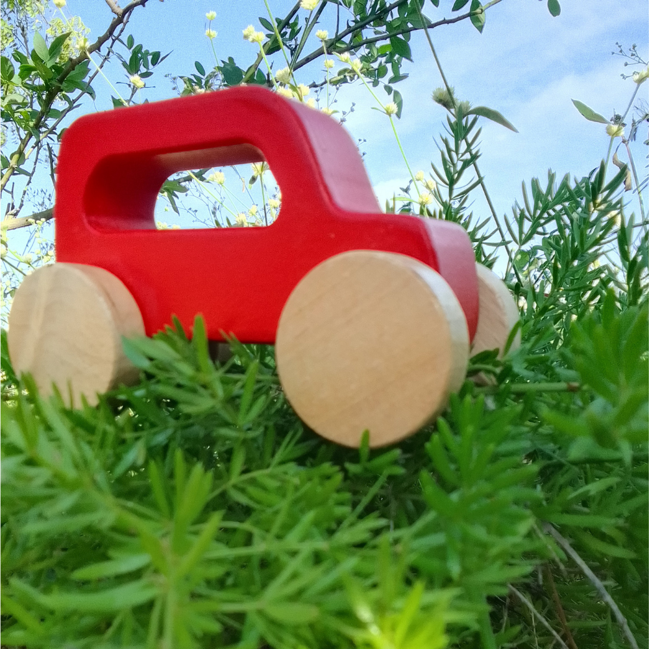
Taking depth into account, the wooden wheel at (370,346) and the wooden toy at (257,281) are 44 mm apart.
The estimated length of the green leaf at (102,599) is 19 mm.
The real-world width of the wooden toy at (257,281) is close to 62 mm.
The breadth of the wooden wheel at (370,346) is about 44 mm.
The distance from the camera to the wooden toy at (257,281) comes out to 228 mm.
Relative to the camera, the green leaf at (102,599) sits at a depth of 147 mm.
